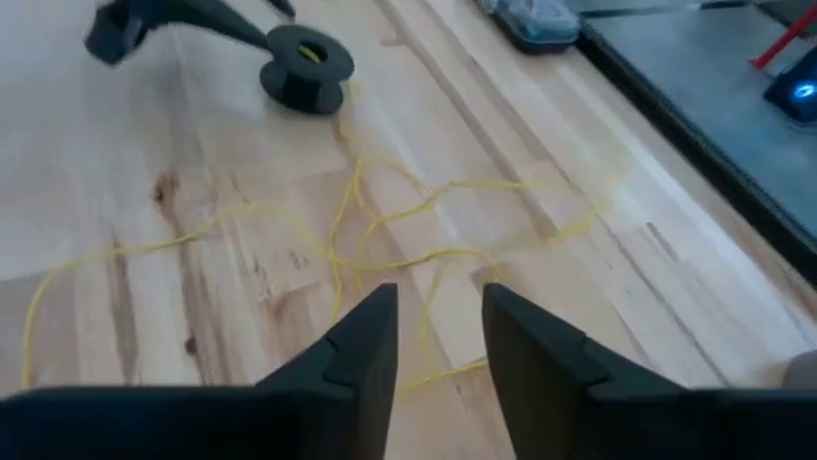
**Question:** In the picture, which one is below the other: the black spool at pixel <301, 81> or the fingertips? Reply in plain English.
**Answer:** The fingertips appear below the black spool at pixel <301, 81> in the picture.

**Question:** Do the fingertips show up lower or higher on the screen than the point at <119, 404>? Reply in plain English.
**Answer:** In the picture, the fingertips appear higher than the point at <119, 404>.

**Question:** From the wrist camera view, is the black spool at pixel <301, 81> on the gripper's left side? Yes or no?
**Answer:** Yes

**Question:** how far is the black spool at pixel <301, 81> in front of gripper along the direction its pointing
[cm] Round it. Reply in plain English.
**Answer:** In the pointing direction, the distance still to close between the jaws and the black spool at pixel <301, 81> is 24 cm.

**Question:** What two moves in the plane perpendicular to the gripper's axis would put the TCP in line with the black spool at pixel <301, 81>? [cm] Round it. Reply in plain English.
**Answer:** To center the black spool at pixel <301, 81> on the tool axis, the gripper moves 9 cm to the left and 5 cm up.

